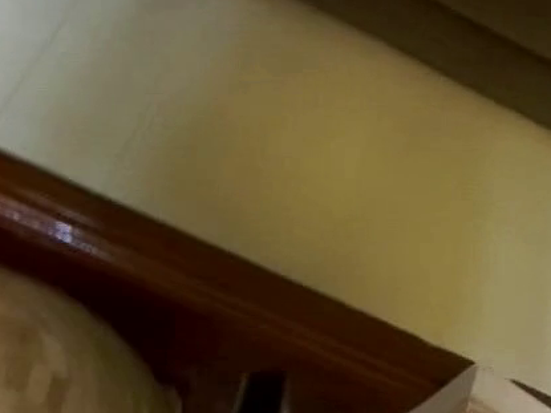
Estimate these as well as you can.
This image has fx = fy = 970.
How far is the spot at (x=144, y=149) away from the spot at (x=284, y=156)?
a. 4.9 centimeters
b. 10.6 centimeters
b
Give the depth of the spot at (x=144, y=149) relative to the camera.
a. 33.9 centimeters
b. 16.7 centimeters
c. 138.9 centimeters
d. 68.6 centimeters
d
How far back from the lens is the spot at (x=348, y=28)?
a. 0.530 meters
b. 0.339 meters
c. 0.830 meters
c
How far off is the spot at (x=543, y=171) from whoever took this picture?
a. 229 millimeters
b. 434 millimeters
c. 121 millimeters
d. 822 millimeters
d
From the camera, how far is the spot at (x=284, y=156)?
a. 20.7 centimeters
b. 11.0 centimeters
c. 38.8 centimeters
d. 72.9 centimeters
d
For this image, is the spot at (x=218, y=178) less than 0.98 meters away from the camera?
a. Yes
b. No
a
